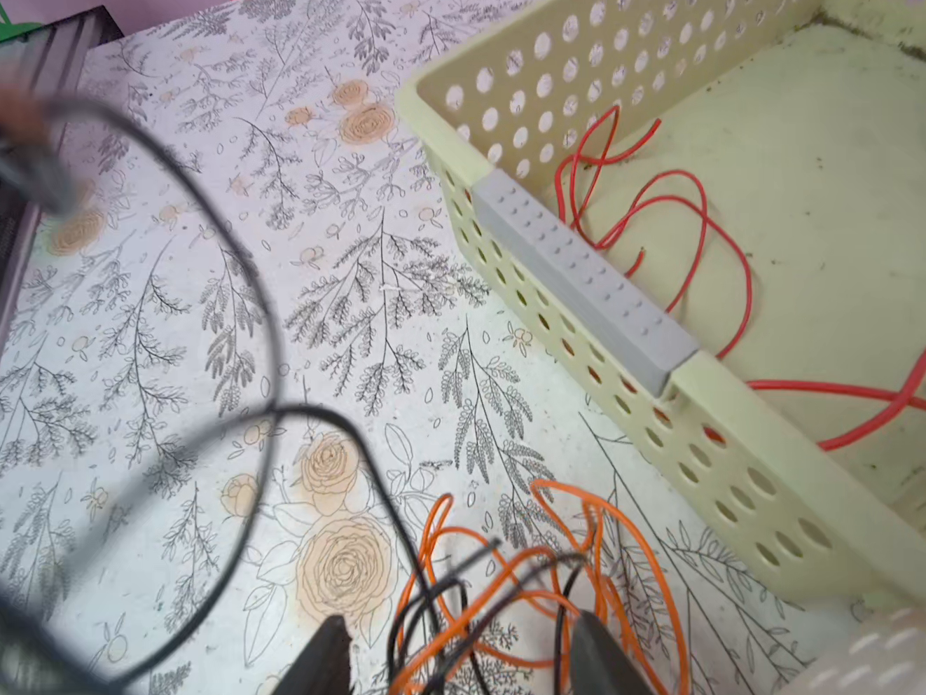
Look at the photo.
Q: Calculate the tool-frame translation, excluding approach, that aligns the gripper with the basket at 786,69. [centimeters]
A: right by 18.8 cm / up by 11.2 cm
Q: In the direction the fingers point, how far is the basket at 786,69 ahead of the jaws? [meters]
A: 0.246 m
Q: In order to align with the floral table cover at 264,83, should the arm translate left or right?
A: left
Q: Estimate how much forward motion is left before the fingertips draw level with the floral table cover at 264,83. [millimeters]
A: 353 mm
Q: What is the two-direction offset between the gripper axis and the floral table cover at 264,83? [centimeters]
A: left by 14.3 cm / up by 11.1 cm
